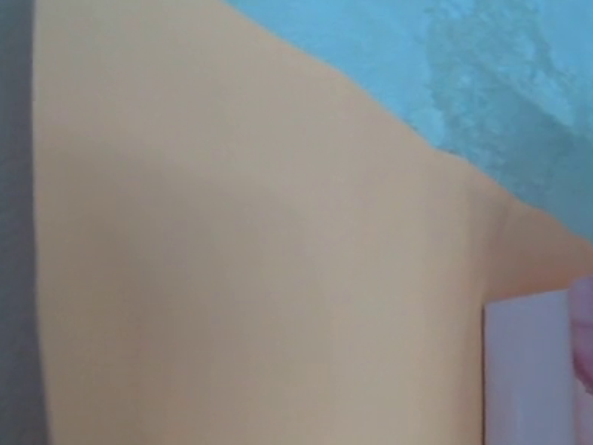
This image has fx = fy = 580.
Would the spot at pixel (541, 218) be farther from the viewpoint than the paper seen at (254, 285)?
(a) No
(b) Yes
b
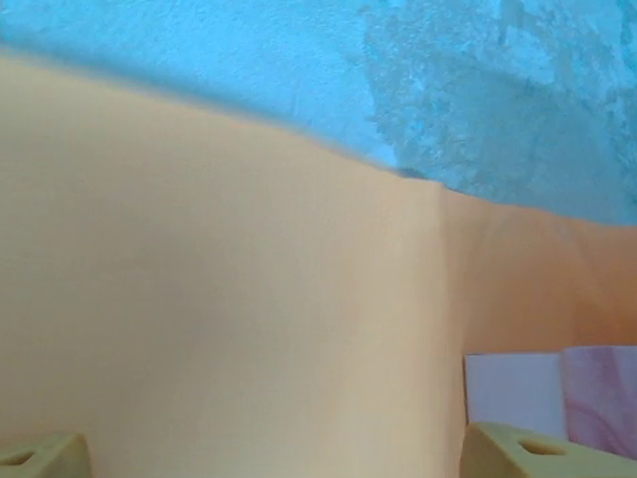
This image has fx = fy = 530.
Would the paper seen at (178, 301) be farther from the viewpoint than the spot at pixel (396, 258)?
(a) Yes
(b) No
b
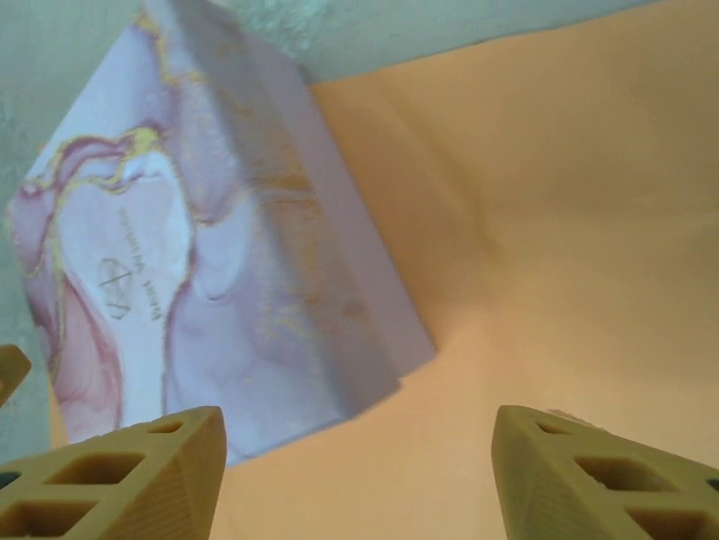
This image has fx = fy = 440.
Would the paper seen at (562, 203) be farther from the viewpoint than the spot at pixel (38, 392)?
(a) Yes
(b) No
b
